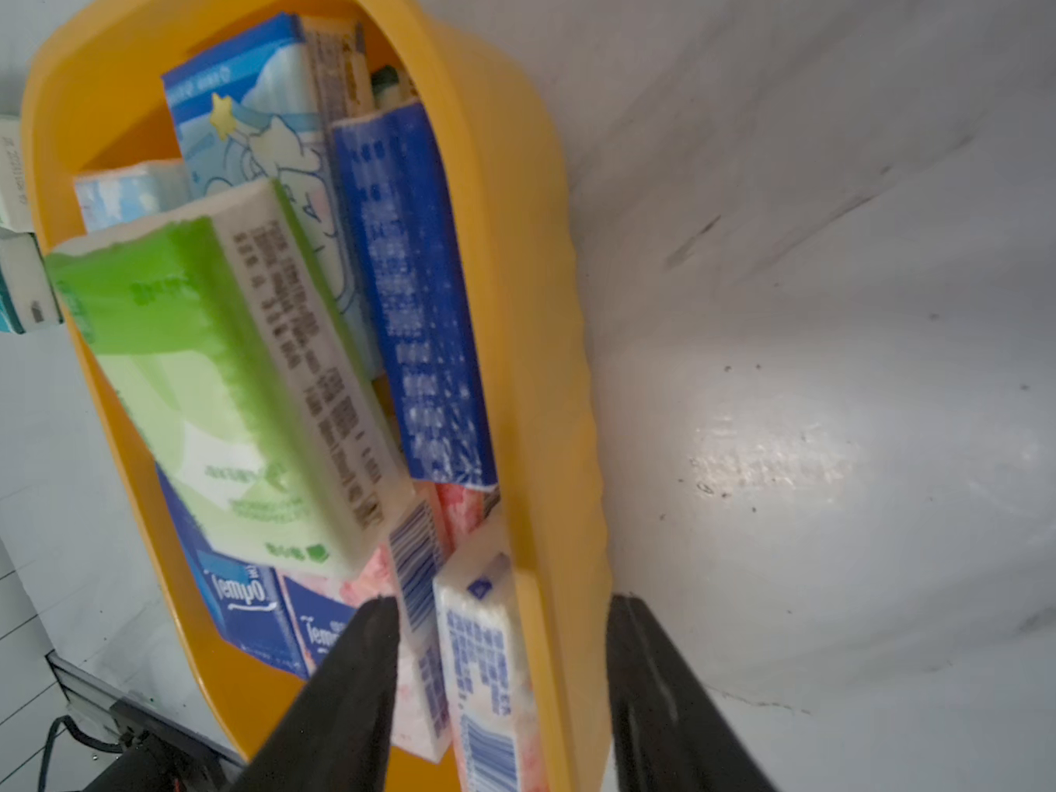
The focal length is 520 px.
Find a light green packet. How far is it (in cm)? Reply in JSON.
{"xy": [193, 292], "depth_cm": 8.8}
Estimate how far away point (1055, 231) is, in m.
0.095
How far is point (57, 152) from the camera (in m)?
0.153
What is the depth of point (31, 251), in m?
0.309
